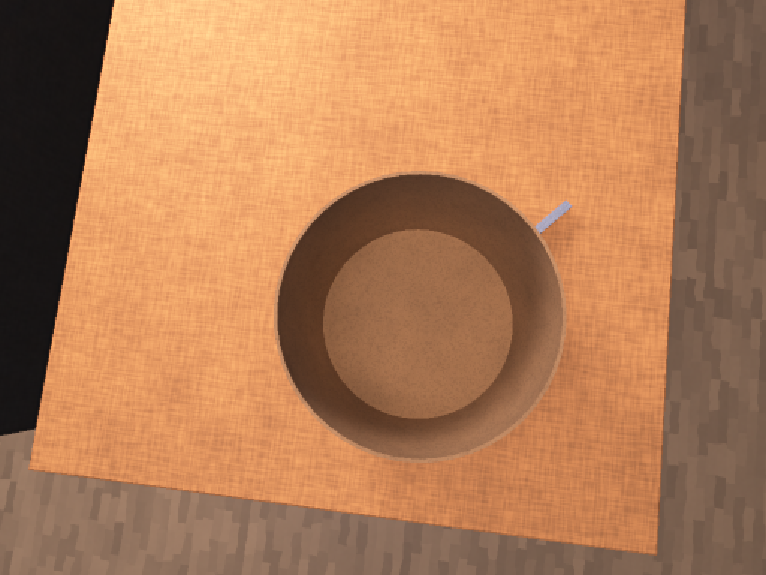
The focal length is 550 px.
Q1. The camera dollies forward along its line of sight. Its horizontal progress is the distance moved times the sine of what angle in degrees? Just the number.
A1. 8

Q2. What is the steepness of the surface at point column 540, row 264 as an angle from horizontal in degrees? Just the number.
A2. 88

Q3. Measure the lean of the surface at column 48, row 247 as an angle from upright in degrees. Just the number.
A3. 0

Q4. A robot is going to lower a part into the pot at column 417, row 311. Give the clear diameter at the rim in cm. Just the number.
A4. 20.5

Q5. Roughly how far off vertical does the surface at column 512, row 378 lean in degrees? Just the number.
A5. 9

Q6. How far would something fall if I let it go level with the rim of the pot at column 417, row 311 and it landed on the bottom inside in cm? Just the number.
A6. 12.3

